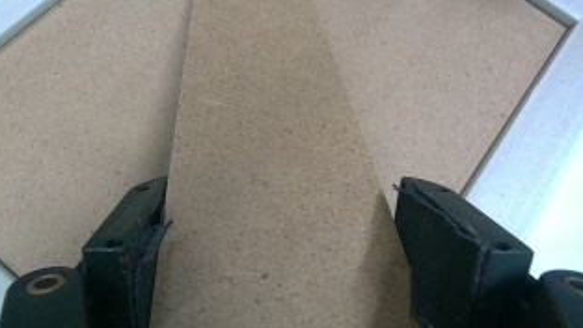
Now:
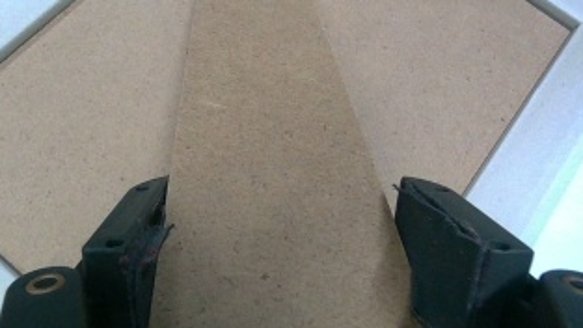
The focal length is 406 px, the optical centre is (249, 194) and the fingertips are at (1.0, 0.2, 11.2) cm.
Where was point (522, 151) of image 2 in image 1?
[524, 147]
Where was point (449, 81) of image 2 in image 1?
[449, 77]
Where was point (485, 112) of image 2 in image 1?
[485, 108]
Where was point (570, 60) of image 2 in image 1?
[568, 57]
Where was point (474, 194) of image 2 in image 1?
[478, 188]
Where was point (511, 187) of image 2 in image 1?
[513, 182]
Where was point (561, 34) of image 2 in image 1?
[558, 32]
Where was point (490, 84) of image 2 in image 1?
[490, 81]
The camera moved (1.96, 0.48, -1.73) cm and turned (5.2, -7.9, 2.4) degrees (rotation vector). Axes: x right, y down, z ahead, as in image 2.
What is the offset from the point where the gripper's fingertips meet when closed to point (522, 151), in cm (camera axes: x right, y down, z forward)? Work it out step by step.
Same point in image 1: (524, 147)
Lens distortion: small
With the camera's turn undone = (524, 147) rotated by (-5.2, 7.9, -2.4) degrees = (610, 167)
Disparity in x = 610 - 522 = 88 px
Pixels from centre = 610 - 249 = 361 px
Depth = (focal length · move right - pixels from centre · move ahead) / disparity = (406 · 1.96 - 361 · (-1.73)) / 88 = (795.76 - (-624.53)) / 88 = 1420.29 / 88 = 16.1 cm
Right of the camera = (x - centre x) · depth / focal length = (522 - 249) · 16.1 / 406 = 10.8 cm
Down from the camera = (y - centre y) · depth / focal length = (151 - 194) · 16.1 / 406 = -1.7 cm
Offset = (right, down, depth) - fingertips = (10.8, -1.7, 16.1) - (1.0, 0.2, 11.2) = (9.8, -1.9, 4.9) cm
Between the fingers? no
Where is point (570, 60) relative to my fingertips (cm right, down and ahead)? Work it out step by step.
Same point in image 1: (568, 57)
Lens distortion: small
With the camera's turn undone = (568, 57) rotated by (-5.2, 7.9, -2.4) degrees = (652, 67)
Disparity in x = 652 - 570 = 82 px
Pixels from centre = 652 - 249 = 403 px
Depth = (focal length · move right - pixels from centre · move ahead) / disparity = (406 · 1.96 - 403 · (-1.73)) / 82 = (795.76 - (-697.19)) / 82 = 1492.95 / 82 = 18.2 cm
Right of the camera ≈ 14.6 cm
Down from the camera ≈ -6.1 cm
Offset = (right, down, depth) - fingertips = (14.6, -6.1, 18.2) - (1.0, 0.2, 11.2) = (13.6, -6.3, 7.0) cm
Between the fingers? no
